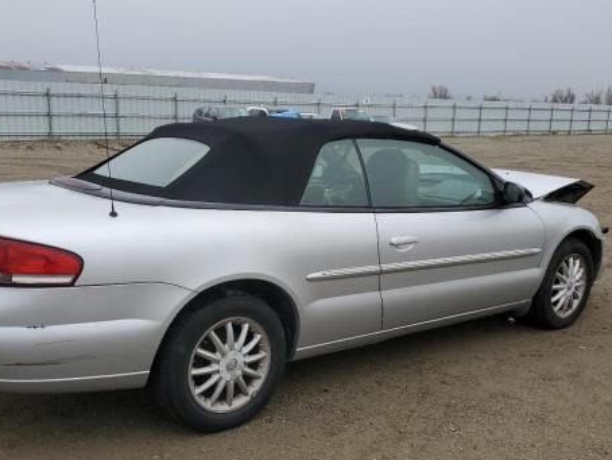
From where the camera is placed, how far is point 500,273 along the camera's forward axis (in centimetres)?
466

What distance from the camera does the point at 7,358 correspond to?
2.76 metres

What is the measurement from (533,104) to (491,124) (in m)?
4.24

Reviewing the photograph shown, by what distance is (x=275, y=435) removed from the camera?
3410 millimetres

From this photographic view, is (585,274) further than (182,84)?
No

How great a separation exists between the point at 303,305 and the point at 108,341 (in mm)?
1067

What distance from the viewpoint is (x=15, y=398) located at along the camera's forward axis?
12.1 ft

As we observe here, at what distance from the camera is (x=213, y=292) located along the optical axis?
326cm

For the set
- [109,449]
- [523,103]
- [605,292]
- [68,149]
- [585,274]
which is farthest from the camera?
[523,103]

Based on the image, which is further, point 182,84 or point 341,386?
point 182,84

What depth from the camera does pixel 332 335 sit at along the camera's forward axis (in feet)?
12.4

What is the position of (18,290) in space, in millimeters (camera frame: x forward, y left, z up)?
(2767, 1191, -250)

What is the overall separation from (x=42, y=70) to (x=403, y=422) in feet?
160

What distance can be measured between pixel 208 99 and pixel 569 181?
27838 mm

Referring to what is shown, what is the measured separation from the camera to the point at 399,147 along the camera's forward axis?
4.32 metres

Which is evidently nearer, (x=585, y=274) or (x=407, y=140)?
(x=407, y=140)

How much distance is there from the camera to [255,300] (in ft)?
11.1

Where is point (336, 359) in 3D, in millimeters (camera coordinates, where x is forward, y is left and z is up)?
(4518, -199, -856)

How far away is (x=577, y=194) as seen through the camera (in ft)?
17.8

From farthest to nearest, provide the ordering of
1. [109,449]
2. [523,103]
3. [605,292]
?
1. [523,103]
2. [605,292]
3. [109,449]

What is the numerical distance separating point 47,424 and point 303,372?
1.57 m

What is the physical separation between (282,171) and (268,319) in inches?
31.3

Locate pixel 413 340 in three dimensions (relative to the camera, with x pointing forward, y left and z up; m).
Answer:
(4.92, -0.76, -0.79)
